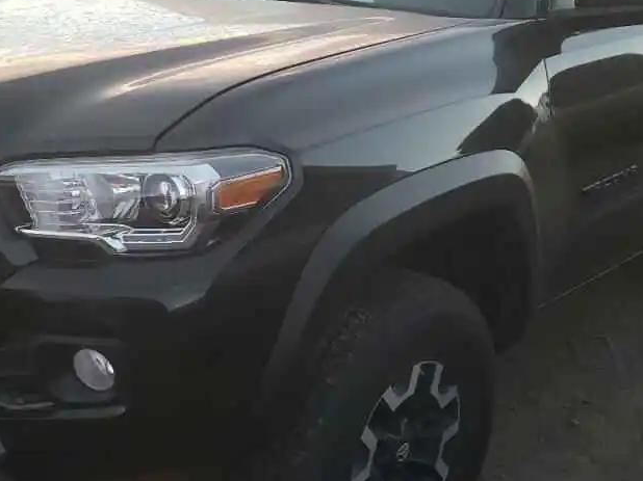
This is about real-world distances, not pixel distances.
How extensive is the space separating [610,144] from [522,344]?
137cm

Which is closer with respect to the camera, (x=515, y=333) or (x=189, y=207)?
(x=189, y=207)

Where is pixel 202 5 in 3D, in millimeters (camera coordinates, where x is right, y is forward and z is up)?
(-349, 3291, 686)

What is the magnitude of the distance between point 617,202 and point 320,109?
144cm

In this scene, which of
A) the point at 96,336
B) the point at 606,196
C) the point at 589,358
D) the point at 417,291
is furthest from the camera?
the point at 589,358

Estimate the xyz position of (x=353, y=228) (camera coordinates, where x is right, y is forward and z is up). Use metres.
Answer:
(0.07, 2.40, 0.03)

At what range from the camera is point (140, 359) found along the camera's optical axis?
216cm

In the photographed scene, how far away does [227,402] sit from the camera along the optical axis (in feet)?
7.51

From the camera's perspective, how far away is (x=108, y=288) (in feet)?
7.04

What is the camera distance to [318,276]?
2.34m

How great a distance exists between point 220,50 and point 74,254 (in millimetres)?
706

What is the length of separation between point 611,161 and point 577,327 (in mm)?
1511

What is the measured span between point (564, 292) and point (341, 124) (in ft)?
4.22

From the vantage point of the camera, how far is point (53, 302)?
2.16m

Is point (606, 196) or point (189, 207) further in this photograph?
point (606, 196)

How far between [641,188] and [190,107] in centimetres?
190

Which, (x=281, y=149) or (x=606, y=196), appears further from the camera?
(x=606, y=196)

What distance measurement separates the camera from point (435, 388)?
2782mm

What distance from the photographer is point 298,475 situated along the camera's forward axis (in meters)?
2.45

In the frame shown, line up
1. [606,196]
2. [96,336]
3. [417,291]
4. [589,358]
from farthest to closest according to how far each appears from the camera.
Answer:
1. [589,358]
2. [606,196]
3. [417,291]
4. [96,336]

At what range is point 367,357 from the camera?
249 cm

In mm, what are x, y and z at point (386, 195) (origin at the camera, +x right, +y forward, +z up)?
(143, 2493, 98)

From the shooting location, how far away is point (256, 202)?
2.25 m
